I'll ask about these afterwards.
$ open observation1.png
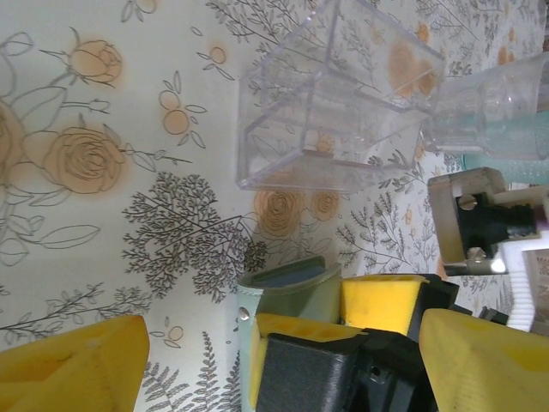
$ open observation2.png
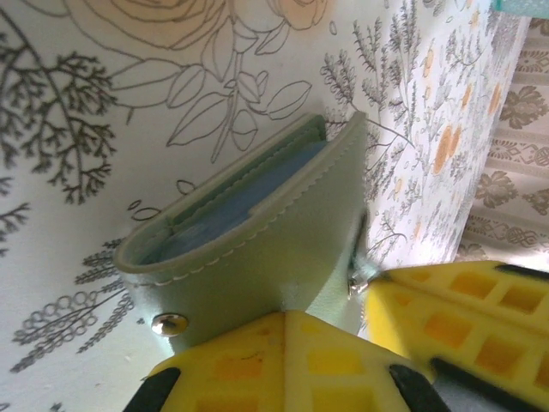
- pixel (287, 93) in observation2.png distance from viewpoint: 9.1 cm
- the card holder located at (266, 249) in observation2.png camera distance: 7.3 cm
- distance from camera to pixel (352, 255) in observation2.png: 11.2 cm
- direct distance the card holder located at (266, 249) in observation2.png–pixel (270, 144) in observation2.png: 3.1 cm
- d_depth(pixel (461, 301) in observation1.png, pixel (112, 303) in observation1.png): 27.5 cm
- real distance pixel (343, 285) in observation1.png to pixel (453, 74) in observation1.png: 27.8 cm
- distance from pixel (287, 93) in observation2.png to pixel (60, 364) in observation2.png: 7.9 cm
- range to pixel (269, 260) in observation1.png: 20.1 cm
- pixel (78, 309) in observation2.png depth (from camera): 6.1 cm
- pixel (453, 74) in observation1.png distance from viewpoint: 35.5 cm
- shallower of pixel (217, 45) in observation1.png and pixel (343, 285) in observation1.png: Pixel (217, 45) in observation1.png
